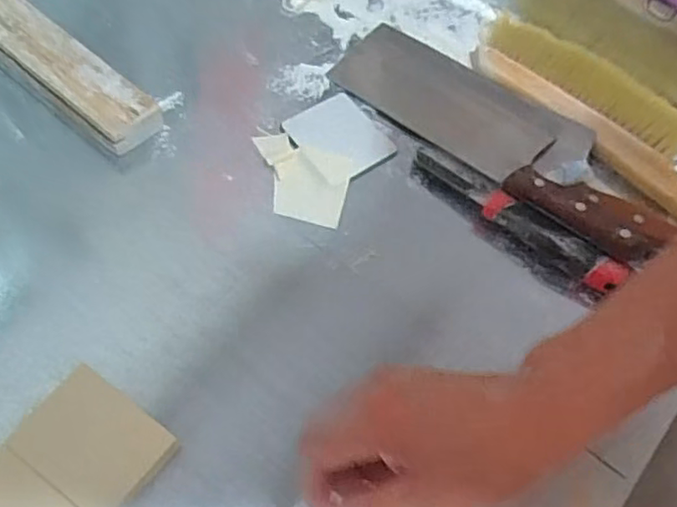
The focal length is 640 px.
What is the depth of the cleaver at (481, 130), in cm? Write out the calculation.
Opposite edges: (351, 44), (670, 240)
Real size ≈ 33.7 cm
Size in the image = √((670 − 351)² + (240 − 44)²) = 374 px
Distance from the camera = focal length × real size ÷ size in the image = 640 × 33.7 ÷ 374 = 57.7 cm
